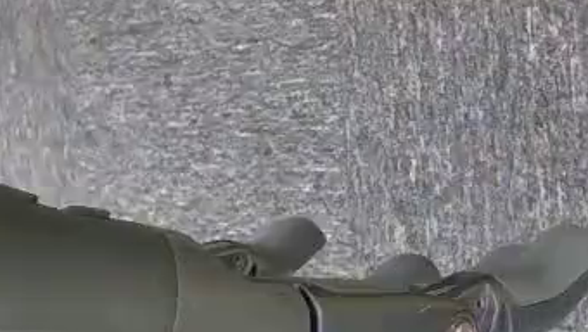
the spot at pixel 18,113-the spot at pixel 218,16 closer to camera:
the spot at pixel 218,16
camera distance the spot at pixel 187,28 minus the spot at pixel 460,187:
0.239 metres
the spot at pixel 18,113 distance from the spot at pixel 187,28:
0.418 metres
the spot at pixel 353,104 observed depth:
0.774 metres
